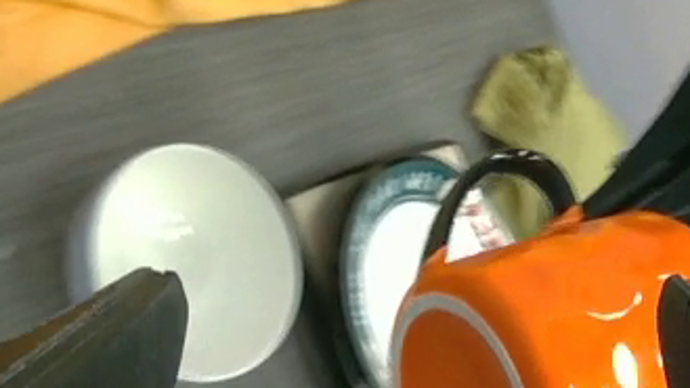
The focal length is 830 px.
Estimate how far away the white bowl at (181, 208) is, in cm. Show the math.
Physical size ≈ 12.2 cm
Edge pixels: (99, 187), (289, 328)
Size in the image = √((289 − 99)² + (328 − 187)²) = 237 px
Depth = focal length × physical size / size in the image = 830 × 12.2 / 237 = 42.7 cm
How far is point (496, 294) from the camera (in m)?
0.215
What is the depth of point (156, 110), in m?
0.482
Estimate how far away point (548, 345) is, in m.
0.206
